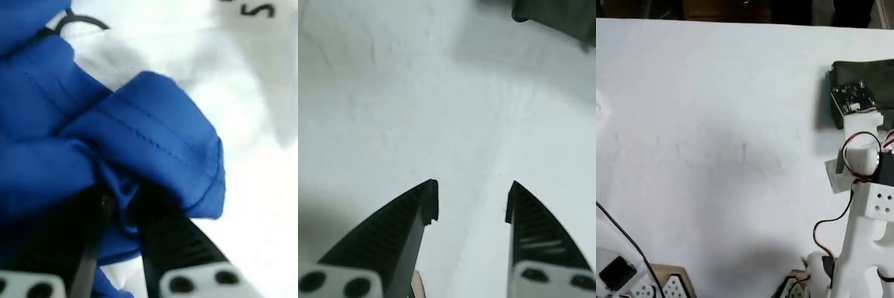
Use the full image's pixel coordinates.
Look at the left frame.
- I want to know how far the point at [211, 55] is from the camera.
A: 13.6 centimetres
B: 27.5 centimetres
- A: 13.6 centimetres
- Range to the point at [36, 51]?
A: 64.8 centimetres
B: 20.1 centimetres
C: 11.2 centimetres
D: 36.0 centimetres
- C: 11.2 centimetres
- How far does the camera sit from the point at [277, 174]?
A: 49.4 centimetres
B: 89.0 centimetres
C: 15.2 centimetres
D: 27.4 centimetres
- C: 15.2 centimetres
- How far from the camera would you say the point at [151, 41] is?
A: 13.0 centimetres
B: 8.4 centimetres
- A: 13.0 centimetres
- What distance is the point at [34, 46] from the camera at?
A: 6.7 centimetres
B: 11.2 centimetres
C: 30.7 centimetres
D: 18.5 centimetres
- B: 11.2 centimetres
- How much distance separates the camera from the point at [206, 77]?
A: 13.8 centimetres
B: 36.6 centimetres
C: 8.5 centimetres
D: 22.5 centimetres
- A: 13.8 centimetres
- Estimate, in the real 3D scene, the distance from the point at [206, 77] to the point at [277, 174].
A: 2.2 centimetres
B: 11.0 centimetres
C: 6.4 centimetres
D: 3.7 centimetres
- C: 6.4 centimetres
